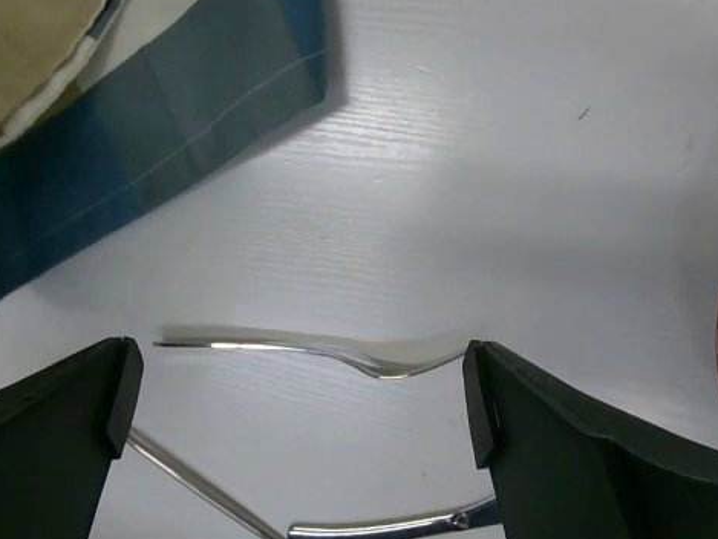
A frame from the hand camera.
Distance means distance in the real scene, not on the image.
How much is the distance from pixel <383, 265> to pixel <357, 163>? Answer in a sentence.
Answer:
The segment joining pixel <383, 265> and pixel <357, 163> has a length of 5.5 centimeters.
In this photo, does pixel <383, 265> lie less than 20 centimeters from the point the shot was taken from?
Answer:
No
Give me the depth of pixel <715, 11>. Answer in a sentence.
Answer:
In this image, the depth of pixel <715, 11> is roughly 26.1 centimeters.
